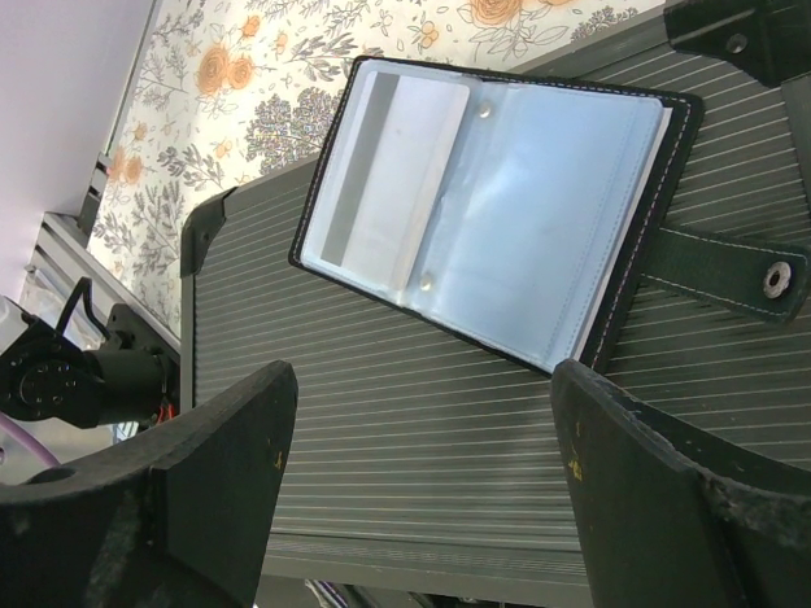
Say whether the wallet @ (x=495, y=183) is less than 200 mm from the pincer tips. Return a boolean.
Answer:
True
